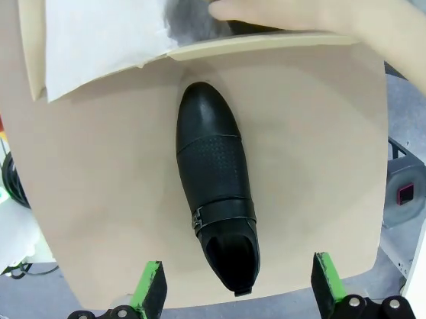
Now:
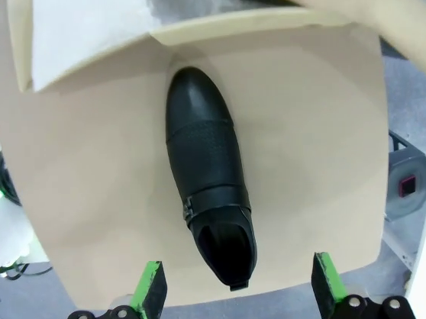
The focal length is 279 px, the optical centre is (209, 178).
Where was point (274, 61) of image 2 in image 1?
[282, 78]
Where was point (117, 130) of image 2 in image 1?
[128, 139]
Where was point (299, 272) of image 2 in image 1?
[298, 278]
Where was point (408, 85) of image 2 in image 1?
[409, 93]
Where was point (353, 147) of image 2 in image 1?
[354, 162]
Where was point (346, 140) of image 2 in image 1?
[348, 155]
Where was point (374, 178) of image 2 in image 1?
[373, 192]
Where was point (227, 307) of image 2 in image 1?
[224, 308]
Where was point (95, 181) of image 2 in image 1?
[105, 187]
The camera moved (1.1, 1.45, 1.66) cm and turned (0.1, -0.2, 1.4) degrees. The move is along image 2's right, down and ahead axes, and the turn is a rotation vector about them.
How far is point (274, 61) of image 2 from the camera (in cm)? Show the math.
In image 1: (282, 78)
Lens distortion: too large to triangulate
Depth by eye: about 30.4 cm
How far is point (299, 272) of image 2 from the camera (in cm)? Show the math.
In image 1: (298, 278)
Lens distortion: too large to triangulate
Depth by eye: about 41.1 cm
